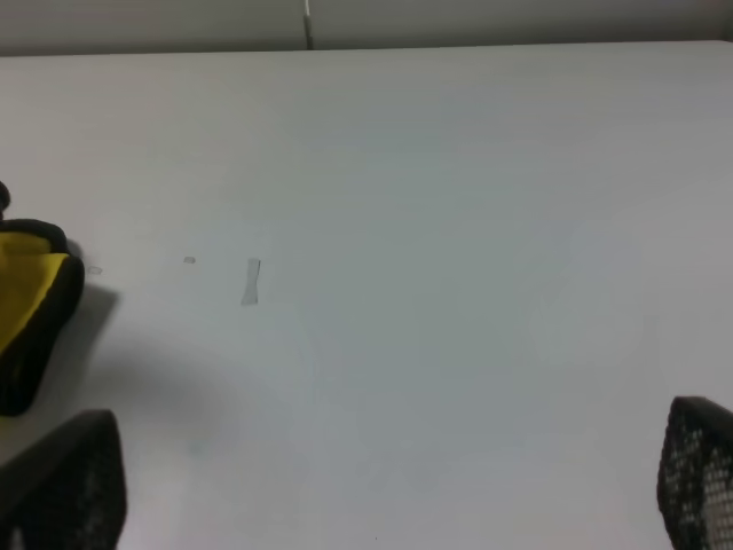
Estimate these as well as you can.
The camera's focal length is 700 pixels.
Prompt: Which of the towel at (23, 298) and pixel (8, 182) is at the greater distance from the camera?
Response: Pixel (8, 182)

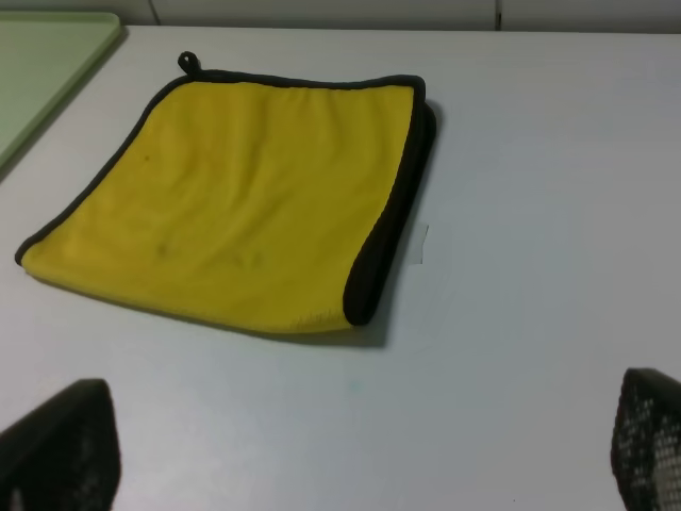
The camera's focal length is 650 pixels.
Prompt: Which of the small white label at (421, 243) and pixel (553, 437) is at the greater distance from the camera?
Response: The small white label at (421, 243)

